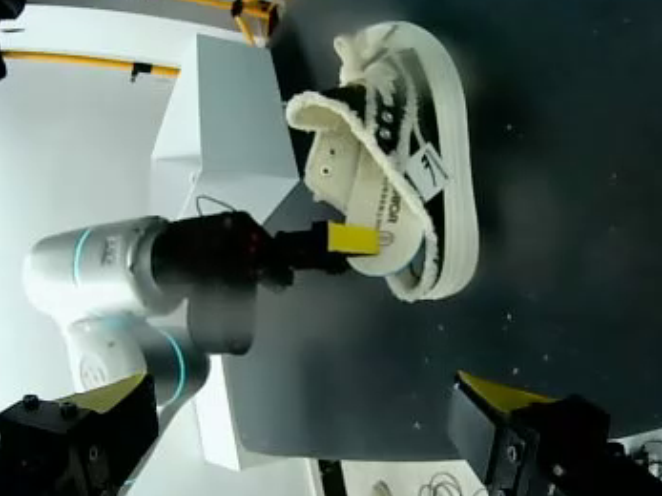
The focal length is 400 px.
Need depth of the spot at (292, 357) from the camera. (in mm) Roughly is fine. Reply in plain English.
From the lens, the spot at (292, 357) is about 557mm away.
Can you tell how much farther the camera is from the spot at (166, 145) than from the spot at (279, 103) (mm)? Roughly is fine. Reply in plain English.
The difference in camera distance, the spot at (166, 145) minus the spot at (279, 103), is 215mm.
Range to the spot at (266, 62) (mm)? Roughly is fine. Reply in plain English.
The depth of the spot at (266, 62) is 631mm.
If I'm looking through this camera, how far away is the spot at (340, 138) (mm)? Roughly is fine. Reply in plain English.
Seen from the camera, the spot at (340, 138) lies at a depth of 327mm.
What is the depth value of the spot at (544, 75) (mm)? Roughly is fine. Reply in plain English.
The distance between the lens and the spot at (544, 75) is 252mm.
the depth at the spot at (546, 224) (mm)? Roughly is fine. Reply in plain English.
The estimated depth of the spot at (546, 224) from the camera is 259mm.
